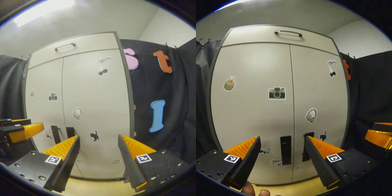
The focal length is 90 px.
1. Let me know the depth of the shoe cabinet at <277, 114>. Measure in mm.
Approx. 237 mm.
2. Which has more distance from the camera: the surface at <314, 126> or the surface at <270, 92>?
The surface at <314, 126>.
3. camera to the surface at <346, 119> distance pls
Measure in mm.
Approx. 335 mm.
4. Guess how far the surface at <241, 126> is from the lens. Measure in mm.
Approx. 199 mm.
